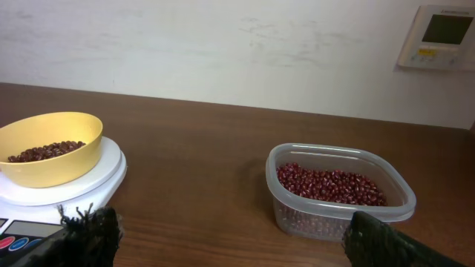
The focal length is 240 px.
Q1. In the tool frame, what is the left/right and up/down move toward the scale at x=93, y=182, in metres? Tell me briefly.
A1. The gripper should go 0.176 m left and 0.106 m down.

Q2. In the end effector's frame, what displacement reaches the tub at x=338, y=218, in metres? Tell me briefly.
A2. It's 0.101 m right, 0.104 m down and 0.109 m forward.

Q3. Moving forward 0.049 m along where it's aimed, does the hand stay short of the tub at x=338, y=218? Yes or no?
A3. yes

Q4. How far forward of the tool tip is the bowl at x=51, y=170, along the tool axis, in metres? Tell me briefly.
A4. Roughly 0.145 m ahead of the tips.

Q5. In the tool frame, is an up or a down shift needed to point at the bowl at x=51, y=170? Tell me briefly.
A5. The gripper should go down.

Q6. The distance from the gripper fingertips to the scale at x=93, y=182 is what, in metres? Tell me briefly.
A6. Something like 0.267 m.

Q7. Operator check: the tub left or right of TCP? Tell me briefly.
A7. It's right for the tub.

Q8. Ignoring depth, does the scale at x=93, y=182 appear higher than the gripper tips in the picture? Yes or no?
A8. Yes.

